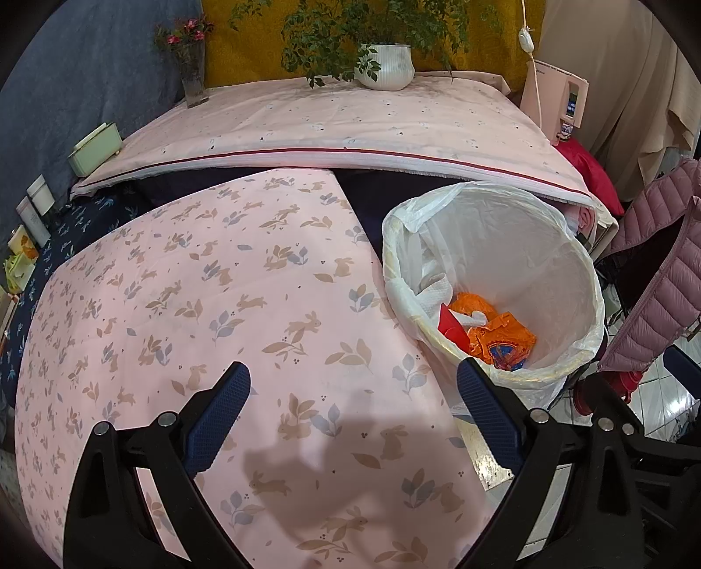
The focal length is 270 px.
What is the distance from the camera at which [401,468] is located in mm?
144

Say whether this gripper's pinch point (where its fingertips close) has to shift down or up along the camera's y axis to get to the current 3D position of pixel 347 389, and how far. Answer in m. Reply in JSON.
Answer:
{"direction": "down", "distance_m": 0.040}

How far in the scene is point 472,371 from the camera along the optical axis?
0.096m

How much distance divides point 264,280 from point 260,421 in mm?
130

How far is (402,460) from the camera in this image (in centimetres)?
14.8

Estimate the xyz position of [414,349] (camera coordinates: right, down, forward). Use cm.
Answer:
(4.8, 5.0, 19.7)

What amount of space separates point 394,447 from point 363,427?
0.085 ft

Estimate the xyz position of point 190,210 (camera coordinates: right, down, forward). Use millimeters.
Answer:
(-235, -108, 334)

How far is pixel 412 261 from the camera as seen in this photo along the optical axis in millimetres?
316

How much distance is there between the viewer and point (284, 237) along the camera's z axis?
28.0 cm

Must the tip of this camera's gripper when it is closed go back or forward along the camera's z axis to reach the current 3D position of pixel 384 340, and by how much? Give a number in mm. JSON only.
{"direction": "forward", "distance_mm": 71}

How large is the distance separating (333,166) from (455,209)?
0.606 ft

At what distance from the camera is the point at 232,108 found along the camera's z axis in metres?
0.583

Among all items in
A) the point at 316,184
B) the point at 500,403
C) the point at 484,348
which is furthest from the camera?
the point at 316,184

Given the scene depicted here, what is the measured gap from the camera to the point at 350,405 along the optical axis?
0.174m

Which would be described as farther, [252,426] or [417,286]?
[417,286]

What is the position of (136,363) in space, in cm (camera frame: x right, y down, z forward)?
(-21.0, 7.7, 19.4)

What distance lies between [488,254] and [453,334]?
0.552 ft

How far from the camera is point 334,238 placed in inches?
10.79

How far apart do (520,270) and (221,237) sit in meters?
0.404

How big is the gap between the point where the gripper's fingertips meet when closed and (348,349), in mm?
71

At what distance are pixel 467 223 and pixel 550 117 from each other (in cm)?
55.6

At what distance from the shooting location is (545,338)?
0.933ft

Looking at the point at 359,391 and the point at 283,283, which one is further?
the point at 283,283

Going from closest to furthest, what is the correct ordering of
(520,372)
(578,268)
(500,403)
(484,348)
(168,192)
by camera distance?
(500,403)
(520,372)
(578,268)
(484,348)
(168,192)

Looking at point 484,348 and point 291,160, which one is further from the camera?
point 291,160

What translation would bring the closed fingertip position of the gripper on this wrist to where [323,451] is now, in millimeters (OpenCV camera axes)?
(-18, 77, 25)
